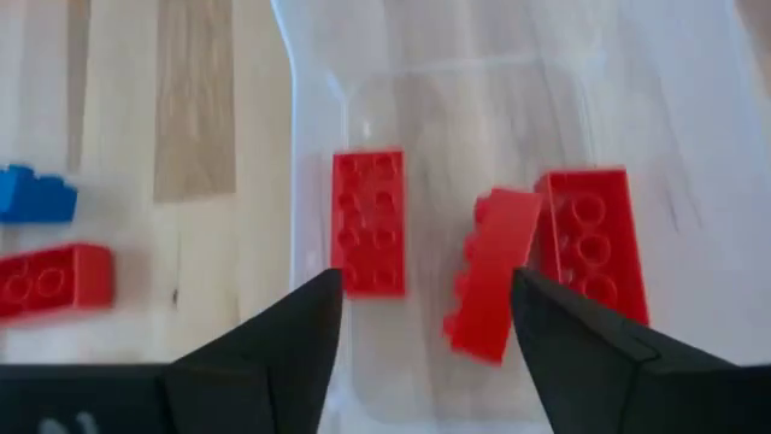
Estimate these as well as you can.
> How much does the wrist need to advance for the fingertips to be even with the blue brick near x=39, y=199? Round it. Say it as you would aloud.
Eight centimetres
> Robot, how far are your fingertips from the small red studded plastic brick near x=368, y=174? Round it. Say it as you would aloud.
Seven centimetres
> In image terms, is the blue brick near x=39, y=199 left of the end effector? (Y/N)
Y
